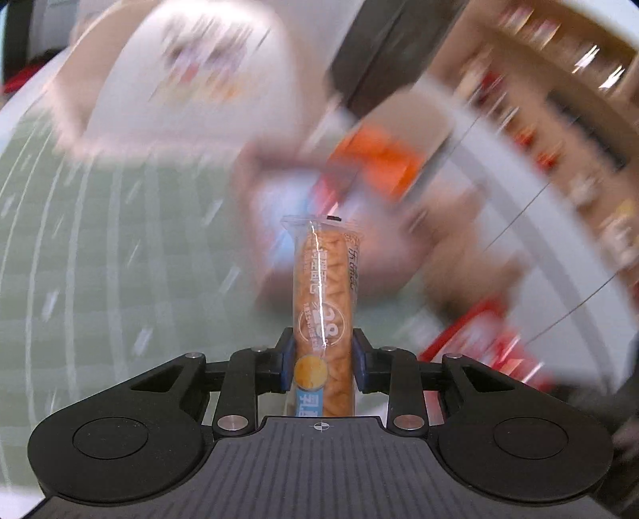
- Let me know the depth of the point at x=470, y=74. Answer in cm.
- Looks like 107.3 cm.
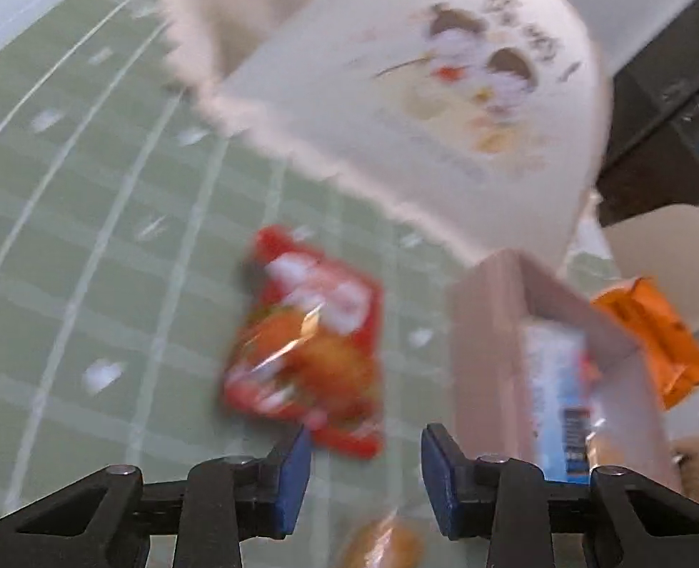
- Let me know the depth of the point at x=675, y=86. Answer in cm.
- Looks like 158.5 cm.
